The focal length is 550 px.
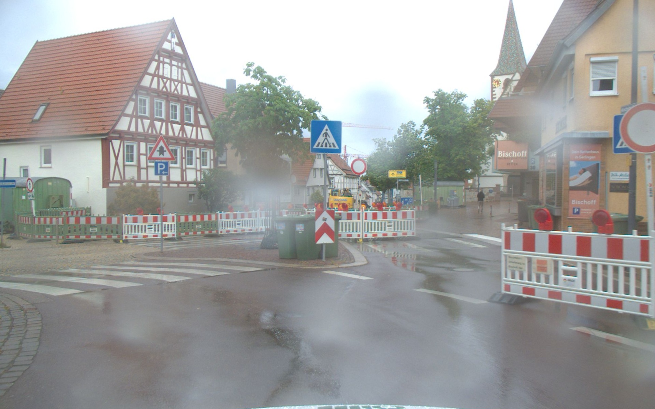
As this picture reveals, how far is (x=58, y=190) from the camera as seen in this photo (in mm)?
28873

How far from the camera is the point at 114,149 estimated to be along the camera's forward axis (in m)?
30.6

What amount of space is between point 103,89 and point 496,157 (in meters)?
23.7

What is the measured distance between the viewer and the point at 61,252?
18.6 metres

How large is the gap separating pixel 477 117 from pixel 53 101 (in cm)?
4080

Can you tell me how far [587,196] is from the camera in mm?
18433

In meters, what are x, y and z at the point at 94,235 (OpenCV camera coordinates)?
(-9.56, 1.30, 22.11)

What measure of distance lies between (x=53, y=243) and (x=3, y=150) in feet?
54.6

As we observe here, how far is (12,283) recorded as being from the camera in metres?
11.0

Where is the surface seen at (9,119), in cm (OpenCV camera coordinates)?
(-2060, -498, 3511)

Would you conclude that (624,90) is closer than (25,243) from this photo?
Yes

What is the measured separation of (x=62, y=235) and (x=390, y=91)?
15480mm

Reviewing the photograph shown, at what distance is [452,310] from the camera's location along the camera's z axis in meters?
7.47

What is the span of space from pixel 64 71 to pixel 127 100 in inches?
304

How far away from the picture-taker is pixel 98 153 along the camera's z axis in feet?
99.7

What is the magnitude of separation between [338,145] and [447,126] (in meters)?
47.3

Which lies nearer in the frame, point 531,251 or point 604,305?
point 604,305

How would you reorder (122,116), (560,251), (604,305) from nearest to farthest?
(604,305)
(560,251)
(122,116)

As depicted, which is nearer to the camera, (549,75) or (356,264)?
(356,264)

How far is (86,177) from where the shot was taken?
3082 cm

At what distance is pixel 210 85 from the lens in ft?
153

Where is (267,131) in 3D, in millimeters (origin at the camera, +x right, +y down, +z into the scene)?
(-2220, -2272, 18798)

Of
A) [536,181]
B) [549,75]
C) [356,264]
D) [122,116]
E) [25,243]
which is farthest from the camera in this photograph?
[536,181]
